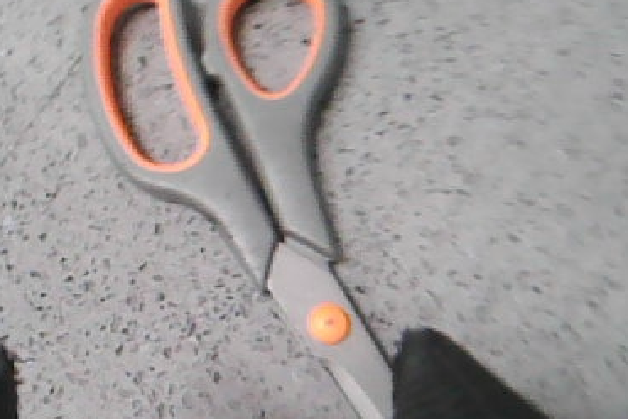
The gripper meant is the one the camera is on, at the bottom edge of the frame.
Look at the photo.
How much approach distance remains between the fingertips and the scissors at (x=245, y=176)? Approx. 108mm.
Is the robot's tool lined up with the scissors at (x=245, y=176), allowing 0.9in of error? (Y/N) Y.
